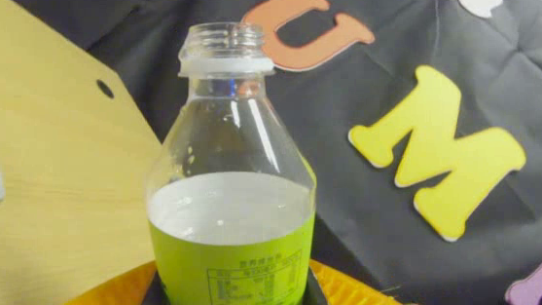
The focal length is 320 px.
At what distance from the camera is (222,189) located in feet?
0.298

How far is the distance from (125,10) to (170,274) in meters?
1.159

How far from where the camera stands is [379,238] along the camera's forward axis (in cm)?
57.5

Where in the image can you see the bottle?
(230,225)

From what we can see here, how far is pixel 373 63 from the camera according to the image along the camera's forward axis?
73.4cm

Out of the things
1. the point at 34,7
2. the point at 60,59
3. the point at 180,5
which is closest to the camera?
the point at 60,59

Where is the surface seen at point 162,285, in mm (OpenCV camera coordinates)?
(-42, 62, 111)

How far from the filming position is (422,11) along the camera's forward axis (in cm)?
79.0

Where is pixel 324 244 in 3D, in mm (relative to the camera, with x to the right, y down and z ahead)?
(108, 207, 595)

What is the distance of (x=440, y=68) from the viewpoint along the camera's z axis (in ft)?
2.303

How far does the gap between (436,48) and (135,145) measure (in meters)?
0.799

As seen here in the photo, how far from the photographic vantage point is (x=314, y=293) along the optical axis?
111 mm

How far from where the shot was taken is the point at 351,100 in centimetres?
70.3

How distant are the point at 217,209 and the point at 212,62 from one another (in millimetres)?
50

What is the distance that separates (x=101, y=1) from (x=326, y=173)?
972 millimetres

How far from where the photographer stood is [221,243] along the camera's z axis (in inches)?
3.47

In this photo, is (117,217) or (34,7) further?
(34,7)

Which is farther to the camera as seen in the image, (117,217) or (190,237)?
(117,217)
